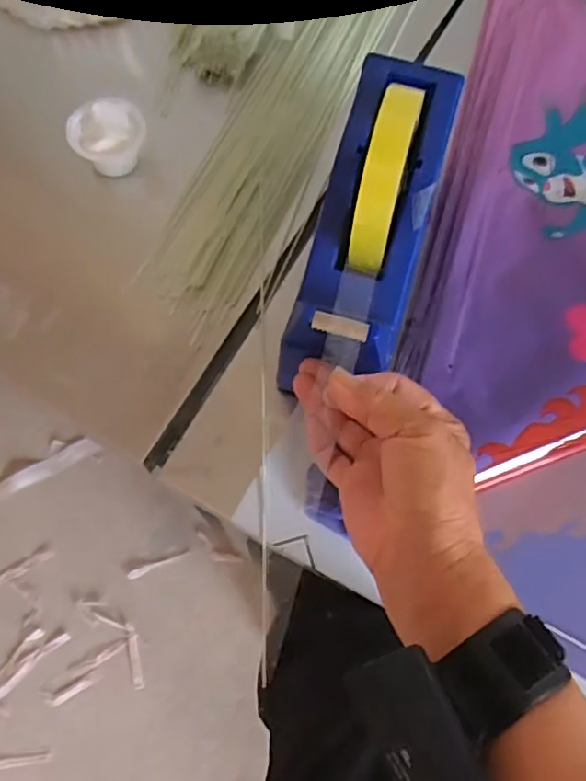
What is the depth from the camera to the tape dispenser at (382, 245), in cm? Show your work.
Edge pixels: (380, 54), (291, 393)
Physical size across the line of sight ≈ 21.3 cm
Size in the image = √((380 − 291)² + (393 − 54)²) = 350 px
Focal length ≈ 630 px
Depth = focal length × physical size / size in the image = 630 × 21.3 / 350 = 38.3 cm
